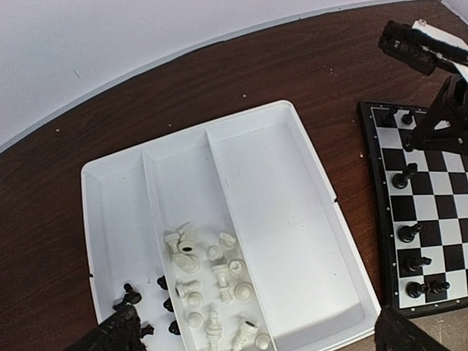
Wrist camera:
| the white chessmen at 249,328 above/below tool axis (wrist cam) (mm; count down as positive) | 146 |
| claw tip to the white divided tray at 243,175 distance (mm) | 245 |
| end effector to the black chessman at 401,179 axial (mm) | 213 |
| required lateral move for the black chessman at 401,179 | right |
| the board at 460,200 depth value (mm) | 292 |
| gripper lateral delta to the board (mm; use signs: + is right) | 257 |
| forward gap from the fingertips along the gripper's pointing direction to the white chessmen at 249,328 (mm) | 103 |
